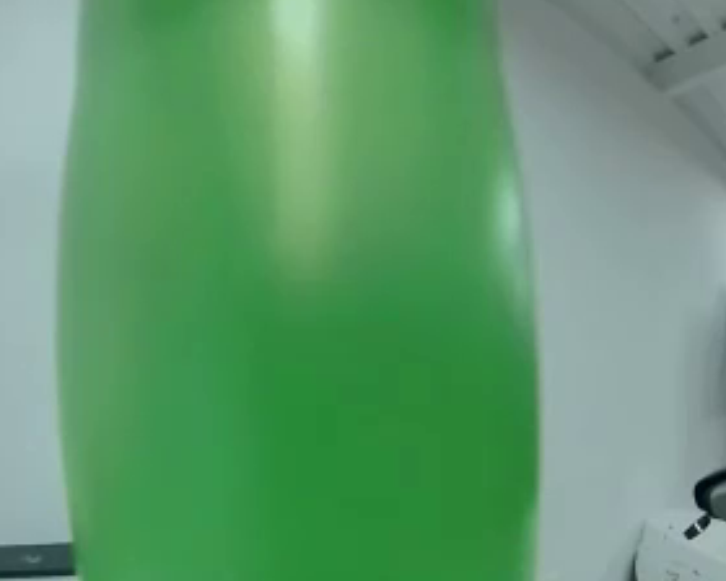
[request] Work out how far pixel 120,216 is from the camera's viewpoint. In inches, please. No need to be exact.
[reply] 2 inches or so.
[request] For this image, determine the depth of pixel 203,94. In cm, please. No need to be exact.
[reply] Around 5 centimetres.
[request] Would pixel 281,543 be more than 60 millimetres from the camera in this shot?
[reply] no
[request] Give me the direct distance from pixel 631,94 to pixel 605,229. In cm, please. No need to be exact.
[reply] 94 centimetres
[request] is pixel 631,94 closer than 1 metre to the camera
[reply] no
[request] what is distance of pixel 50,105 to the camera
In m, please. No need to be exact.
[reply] The camera is 0.64 metres from pixel 50,105.
